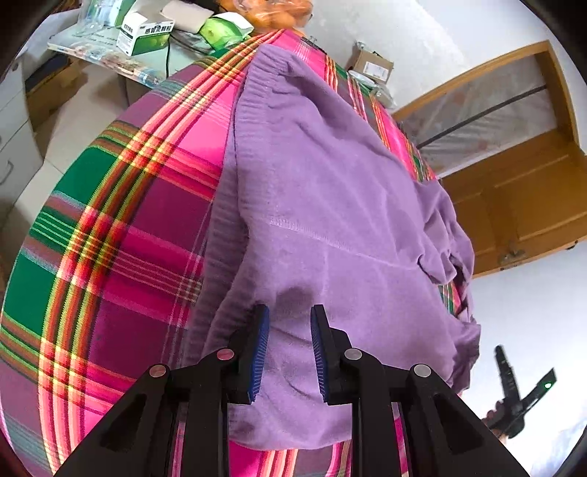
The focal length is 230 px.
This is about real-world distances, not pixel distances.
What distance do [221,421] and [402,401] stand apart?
65mm

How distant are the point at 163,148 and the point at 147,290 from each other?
0.293ft

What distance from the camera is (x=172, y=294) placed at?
0.106m

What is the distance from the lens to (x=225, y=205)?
0.137m

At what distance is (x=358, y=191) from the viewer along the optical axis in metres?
0.219

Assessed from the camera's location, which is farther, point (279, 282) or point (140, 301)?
point (279, 282)

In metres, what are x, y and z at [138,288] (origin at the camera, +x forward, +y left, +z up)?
(0.095, 0.078, -0.018)

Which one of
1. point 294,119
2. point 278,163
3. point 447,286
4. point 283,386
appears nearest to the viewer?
point 283,386

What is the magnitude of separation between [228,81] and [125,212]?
16.2 centimetres

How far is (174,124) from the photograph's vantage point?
126 millimetres

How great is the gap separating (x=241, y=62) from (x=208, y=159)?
0.158 meters

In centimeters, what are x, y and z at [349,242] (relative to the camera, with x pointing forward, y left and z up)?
(19.4, -5.0, 0.9)

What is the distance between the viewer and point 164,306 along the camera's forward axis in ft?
0.333

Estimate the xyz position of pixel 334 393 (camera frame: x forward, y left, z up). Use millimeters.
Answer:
(66, -15, -49)

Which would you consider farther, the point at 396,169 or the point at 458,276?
the point at 458,276

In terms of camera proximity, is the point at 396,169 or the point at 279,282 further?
the point at 396,169

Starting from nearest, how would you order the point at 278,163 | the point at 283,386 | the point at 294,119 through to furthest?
the point at 283,386
the point at 278,163
the point at 294,119

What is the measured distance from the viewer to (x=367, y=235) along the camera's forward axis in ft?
0.689

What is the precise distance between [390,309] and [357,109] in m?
0.335

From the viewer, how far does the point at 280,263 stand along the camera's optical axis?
0.144 m

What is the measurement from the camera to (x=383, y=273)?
213 mm

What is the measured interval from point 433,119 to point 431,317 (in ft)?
5.627

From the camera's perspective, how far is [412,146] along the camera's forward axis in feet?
1.668
